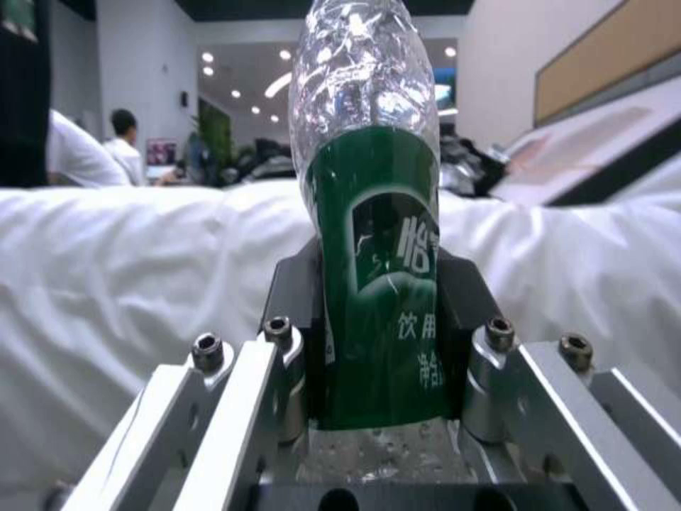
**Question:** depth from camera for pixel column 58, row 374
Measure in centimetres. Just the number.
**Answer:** 32.5

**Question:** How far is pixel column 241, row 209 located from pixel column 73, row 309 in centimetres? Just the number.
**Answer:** 17.6

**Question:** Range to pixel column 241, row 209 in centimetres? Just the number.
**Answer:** 32.9

